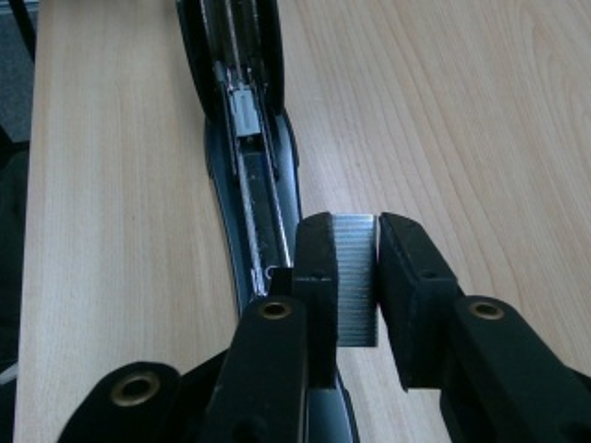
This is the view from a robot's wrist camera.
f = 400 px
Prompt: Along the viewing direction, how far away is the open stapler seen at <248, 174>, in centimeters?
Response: Around 20.4 cm.

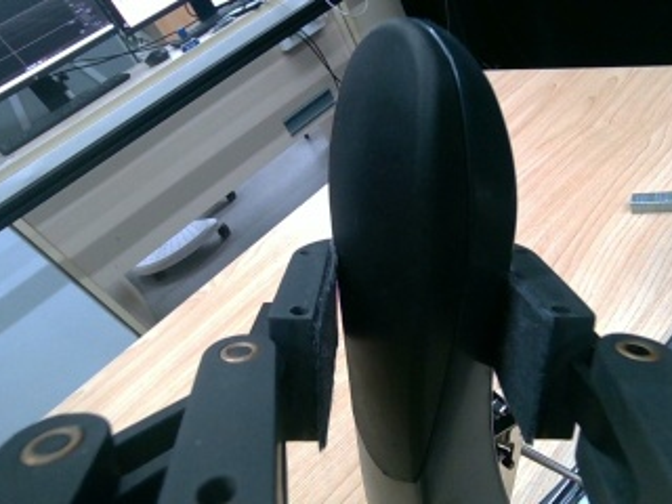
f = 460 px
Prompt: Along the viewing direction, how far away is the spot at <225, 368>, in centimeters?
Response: Around 6.7 cm.

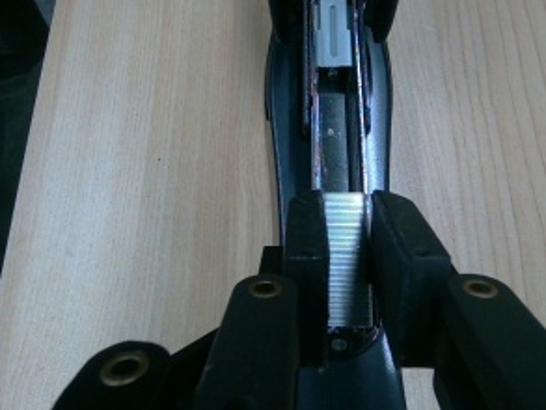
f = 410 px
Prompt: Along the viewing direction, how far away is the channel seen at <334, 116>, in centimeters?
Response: Around 13.6 cm.

